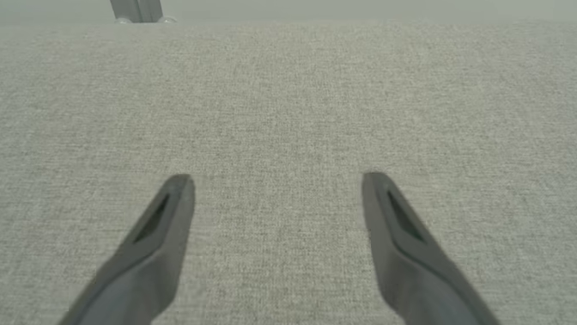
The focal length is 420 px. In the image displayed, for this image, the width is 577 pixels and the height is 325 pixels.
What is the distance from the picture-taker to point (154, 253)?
3.23 inches

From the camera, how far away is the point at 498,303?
0.525ft

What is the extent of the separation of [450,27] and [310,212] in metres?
0.221

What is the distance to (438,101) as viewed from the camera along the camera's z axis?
251mm

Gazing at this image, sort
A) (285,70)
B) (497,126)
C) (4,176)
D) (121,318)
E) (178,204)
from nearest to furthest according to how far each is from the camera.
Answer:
(121,318), (178,204), (4,176), (497,126), (285,70)

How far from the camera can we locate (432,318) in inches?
2.88

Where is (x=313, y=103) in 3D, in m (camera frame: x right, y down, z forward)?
(0.015, -0.034, 0.246)

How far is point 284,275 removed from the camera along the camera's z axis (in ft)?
0.540

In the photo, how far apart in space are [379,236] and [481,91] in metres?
0.200

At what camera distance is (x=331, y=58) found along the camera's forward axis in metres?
0.291

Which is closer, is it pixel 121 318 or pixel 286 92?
pixel 121 318

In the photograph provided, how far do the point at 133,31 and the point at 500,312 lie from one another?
0.308 metres

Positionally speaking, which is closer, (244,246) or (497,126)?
(244,246)

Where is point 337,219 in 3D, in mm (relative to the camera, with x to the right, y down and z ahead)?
(21, 24, 185)

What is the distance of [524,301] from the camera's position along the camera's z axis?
6.34 inches

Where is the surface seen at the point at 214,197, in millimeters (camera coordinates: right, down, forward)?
(-33, 16, 191)

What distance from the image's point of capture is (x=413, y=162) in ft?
0.695

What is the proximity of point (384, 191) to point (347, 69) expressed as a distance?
190 millimetres

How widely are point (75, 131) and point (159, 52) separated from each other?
0.327 feet

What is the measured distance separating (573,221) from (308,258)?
0.382 feet

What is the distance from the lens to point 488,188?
0.201 meters

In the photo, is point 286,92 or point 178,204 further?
point 286,92

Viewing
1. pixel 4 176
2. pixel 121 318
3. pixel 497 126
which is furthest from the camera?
pixel 497 126
